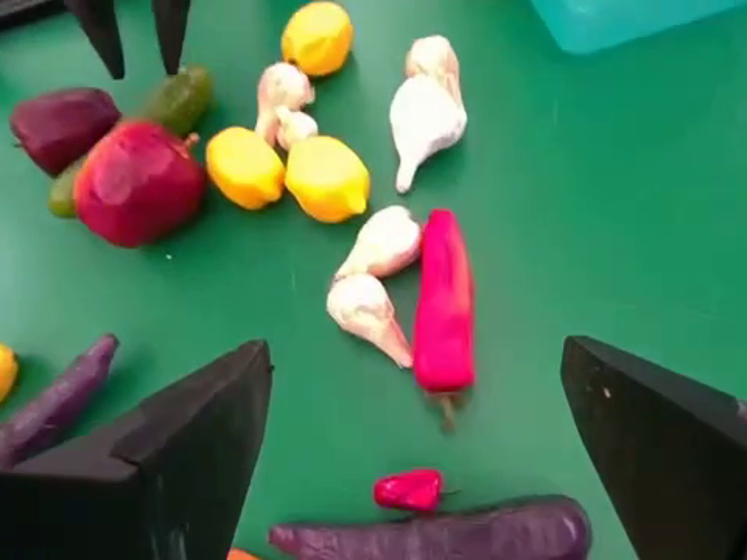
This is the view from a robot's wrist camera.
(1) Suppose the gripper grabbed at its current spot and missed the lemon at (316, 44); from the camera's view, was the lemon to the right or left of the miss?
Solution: left
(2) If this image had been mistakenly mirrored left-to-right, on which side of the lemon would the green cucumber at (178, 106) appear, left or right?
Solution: right
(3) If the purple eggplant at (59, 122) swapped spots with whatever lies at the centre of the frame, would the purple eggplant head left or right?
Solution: right
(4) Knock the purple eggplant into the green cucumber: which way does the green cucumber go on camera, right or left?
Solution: right
